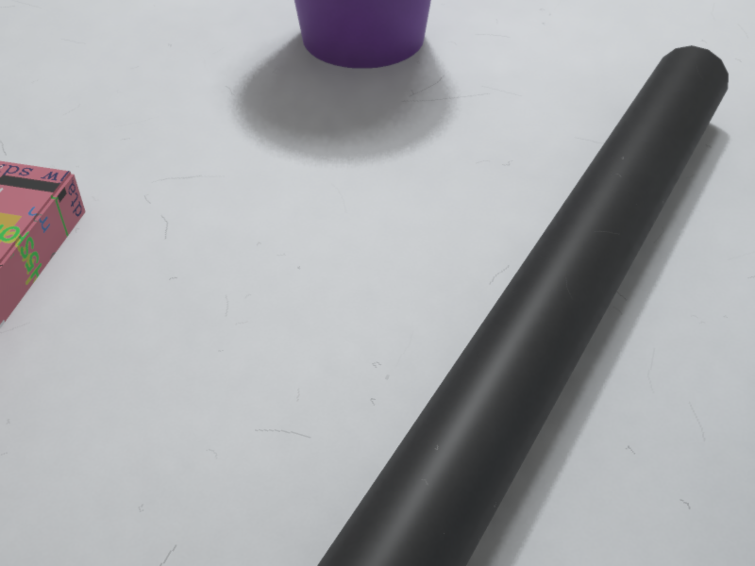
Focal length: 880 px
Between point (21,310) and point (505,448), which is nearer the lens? point (505,448)
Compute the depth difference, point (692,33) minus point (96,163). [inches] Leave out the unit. 2.4
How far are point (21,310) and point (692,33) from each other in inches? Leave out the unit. 10.7
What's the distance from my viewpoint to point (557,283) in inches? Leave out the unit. 8.4
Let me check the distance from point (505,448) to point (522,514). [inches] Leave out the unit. 0.9
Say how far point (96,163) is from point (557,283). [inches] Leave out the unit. 6.4
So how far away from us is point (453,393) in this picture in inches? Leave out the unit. 7.5
